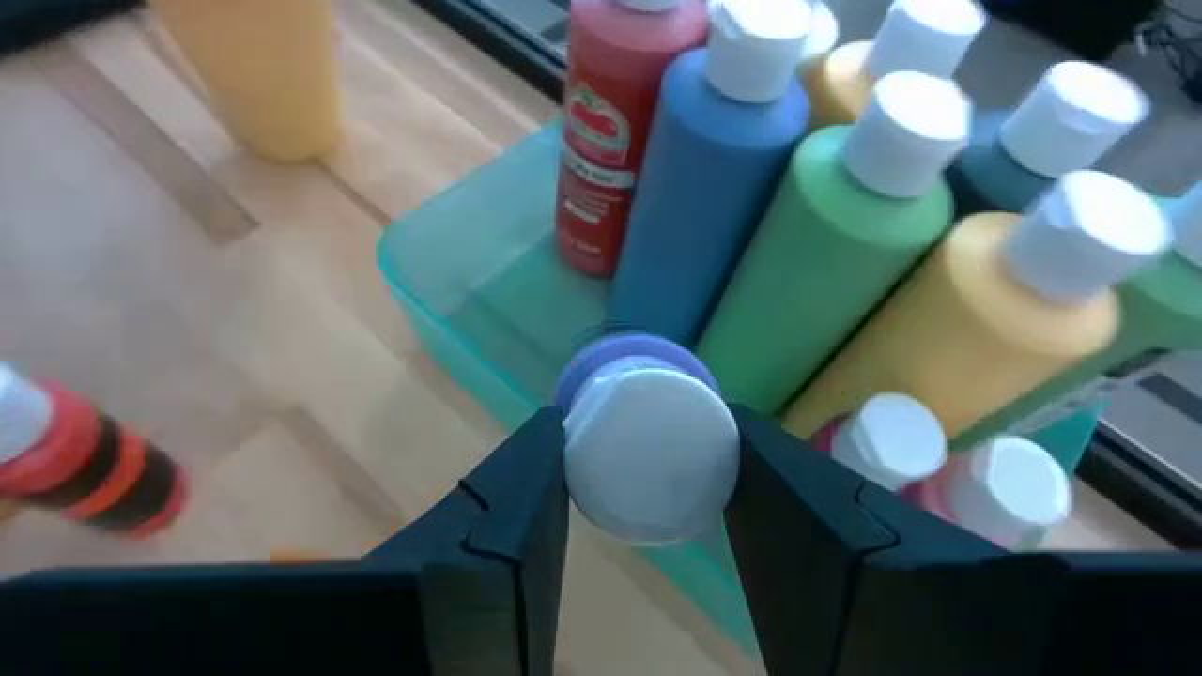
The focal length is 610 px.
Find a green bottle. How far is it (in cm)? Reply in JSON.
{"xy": [857, 216], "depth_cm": 17.0}
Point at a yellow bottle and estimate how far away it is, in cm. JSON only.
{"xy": [1003, 310], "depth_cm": 15.9}
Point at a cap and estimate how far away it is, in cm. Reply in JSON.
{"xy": [1082, 106], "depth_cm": 16.5}
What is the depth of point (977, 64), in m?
1.929
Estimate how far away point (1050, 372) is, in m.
0.166
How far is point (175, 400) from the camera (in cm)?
25.9
